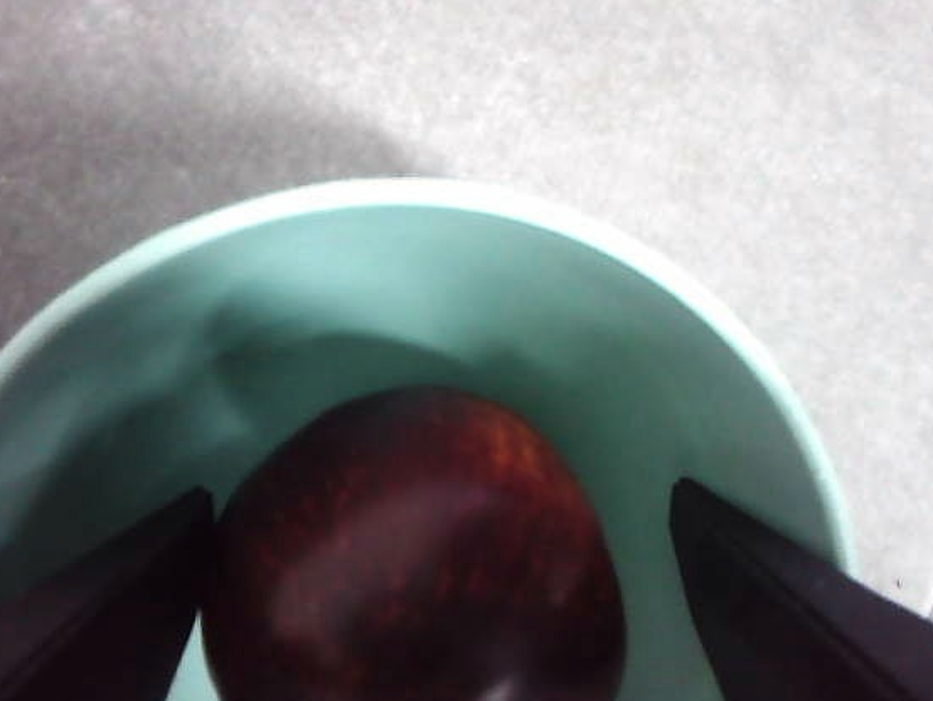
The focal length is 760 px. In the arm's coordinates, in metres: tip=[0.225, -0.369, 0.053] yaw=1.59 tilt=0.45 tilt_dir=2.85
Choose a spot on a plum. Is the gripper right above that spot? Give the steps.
Plum: at (418, 565)
Where the gripper would land: (451, 504)
Offset right in the image ≈ -0.008 m
Offset up in the image ≈ -0.003 m
Image right, in the arm's axes = (cos(yaw), sin(yaw)) = (cos(1.59), sin(1.59)) = (-0.019, 1.000)
Image up, in the arm's axes = (-sin(yaw), cos(yaw)) = (-1.000, -0.019)
Move = offset right × image right + offset up × image up = -0.008 × (-0.019, 1.000) + (-0.003) × (-1.000, -0.019) = (0.003, -0.008) m
New position = tip + move = (0.225, -0.369) + (0.003, -0.008) = (0.228, -0.377) m
Distance to move = √(0.003² + (-0.008)²) = 0.009 m
Lined up (within 0.02 m)? 0.009 < 0.02, so yes
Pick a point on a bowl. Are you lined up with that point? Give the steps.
Bowl: at (399, 263)
Where the gripper would land: (451, 504)
Offset right in the image ≈ -0.008 m
Offset up in the image ≈ 0.038 m
Image right, in the arm's axes = (cos(yaw), sin(yaw)) = (cos(1.59), sin(1.59)) = (-0.019, 1.000)
Image up, in the arm's axes = (-sin(yaw), cos(yaw)) = (-1.000, -0.019)
Move = offset right × image right + offset up × image up = -0.008 × (-0.019, 1.000) + 0.038 × (-1.000, -0.019) = (-0.038, -0.009) m
New position = tip + move = (0.225, -0.369) + (-0.038, -0.009) = (0.187, -0.378) m
Distance to move = √((-0.038)² + (-0.009)²) = 0.039 m
Lined up (within 0.02 m)? 0.039 ≥ 0.02, so no
